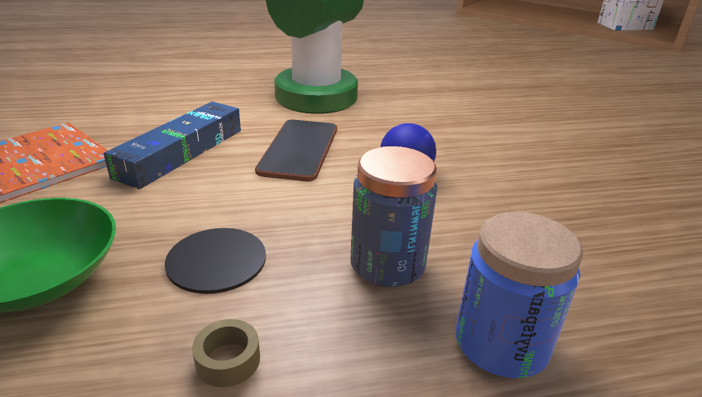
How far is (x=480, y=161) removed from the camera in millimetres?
661

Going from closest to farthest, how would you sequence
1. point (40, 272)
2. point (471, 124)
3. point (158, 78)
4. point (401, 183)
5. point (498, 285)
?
point (498, 285), point (401, 183), point (40, 272), point (471, 124), point (158, 78)

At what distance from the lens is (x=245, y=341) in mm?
385

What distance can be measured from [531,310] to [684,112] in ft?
2.256

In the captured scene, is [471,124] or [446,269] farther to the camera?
[471,124]

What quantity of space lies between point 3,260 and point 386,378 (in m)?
0.356

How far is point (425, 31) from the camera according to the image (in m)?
1.215

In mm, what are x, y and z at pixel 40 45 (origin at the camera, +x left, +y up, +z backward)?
(616, 304, -1013)

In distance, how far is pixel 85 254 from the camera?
46.7 centimetres

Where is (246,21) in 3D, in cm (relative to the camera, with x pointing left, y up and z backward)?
(25.4, 43.1, -123.6)

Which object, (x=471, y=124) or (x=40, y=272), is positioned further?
(x=471, y=124)

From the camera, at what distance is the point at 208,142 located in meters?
0.657

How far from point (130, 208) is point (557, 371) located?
438 mm

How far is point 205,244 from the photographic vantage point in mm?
489

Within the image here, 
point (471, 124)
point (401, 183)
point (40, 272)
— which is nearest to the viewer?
point (401, 183)

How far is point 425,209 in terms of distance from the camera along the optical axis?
412 mm

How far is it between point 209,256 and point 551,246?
0.298m

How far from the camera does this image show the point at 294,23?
2.354 feet

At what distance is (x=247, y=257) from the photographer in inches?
18.69

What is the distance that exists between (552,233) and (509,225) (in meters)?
0.029

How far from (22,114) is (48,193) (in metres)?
0.250

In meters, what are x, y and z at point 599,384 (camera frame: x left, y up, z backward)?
(-0.182, -0.136, -0.373)
